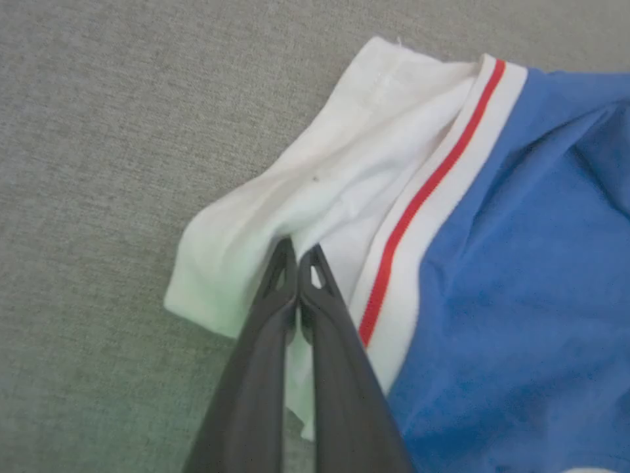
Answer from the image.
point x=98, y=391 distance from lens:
9.5cm
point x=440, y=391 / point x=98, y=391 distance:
11.8cm
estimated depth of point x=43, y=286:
9.4cm
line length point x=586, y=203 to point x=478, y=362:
10.3cm
